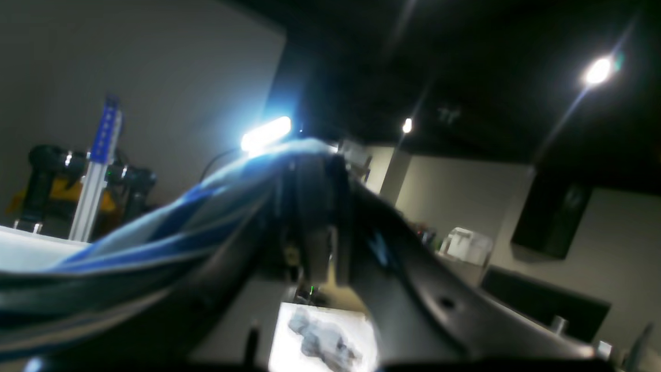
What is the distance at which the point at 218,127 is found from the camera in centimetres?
223.2

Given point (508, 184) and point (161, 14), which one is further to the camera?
point (508, 184)

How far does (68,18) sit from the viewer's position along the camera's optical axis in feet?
5.99

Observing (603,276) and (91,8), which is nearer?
(91,8)

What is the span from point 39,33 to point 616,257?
5318 mm

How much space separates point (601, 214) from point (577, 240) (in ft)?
1.26

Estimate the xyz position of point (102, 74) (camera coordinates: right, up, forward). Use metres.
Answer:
(-1.401, 0.684, 1.926)

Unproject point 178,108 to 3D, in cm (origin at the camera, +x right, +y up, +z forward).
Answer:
(-101.9, 51.8, 211.5)

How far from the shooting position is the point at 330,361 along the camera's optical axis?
1.21 m

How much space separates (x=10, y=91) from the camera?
1.76 m

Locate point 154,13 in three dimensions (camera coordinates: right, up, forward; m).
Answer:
(-1.117, 1.093, 2.010)

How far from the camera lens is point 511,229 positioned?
4.13 m

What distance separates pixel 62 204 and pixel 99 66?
3.960ft

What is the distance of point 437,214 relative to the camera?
14.774ft

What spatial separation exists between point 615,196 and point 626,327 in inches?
54.81

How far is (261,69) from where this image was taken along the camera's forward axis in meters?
2.36

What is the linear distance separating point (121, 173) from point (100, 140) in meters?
0.12

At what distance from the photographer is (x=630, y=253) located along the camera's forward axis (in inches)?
132.44

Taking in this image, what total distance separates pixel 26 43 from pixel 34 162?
1.29 m

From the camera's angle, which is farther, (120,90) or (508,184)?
(508,184)

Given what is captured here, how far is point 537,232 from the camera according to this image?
389.6 centimetres
